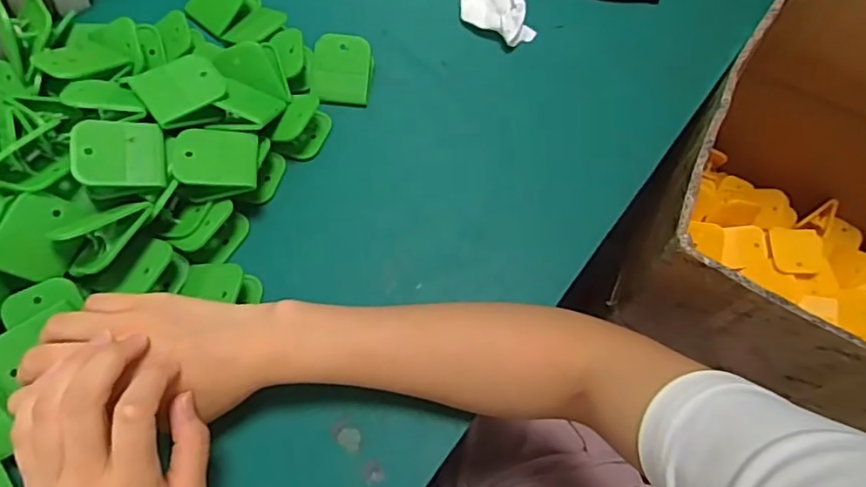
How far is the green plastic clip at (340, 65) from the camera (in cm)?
49.8
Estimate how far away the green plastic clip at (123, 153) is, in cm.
40.8
